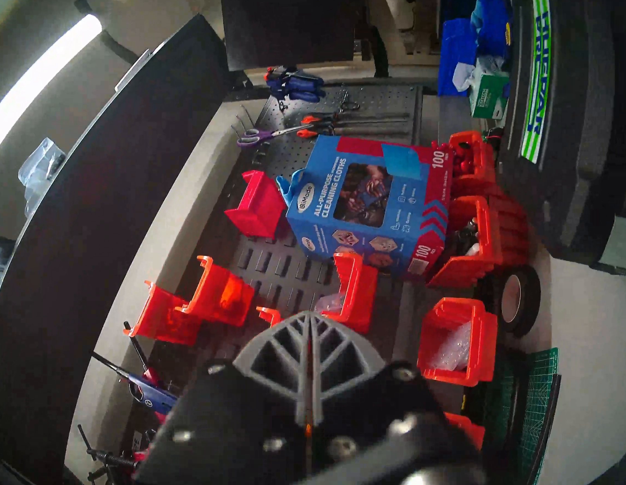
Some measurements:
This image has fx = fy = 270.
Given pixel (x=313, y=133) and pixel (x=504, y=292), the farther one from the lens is pixel (x=313, y=133).
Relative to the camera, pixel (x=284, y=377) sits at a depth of 87 mm.
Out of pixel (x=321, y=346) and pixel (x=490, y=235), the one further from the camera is pixel (x=490, y=235).
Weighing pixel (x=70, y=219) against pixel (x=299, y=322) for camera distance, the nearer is pixel (x=299, y=322).
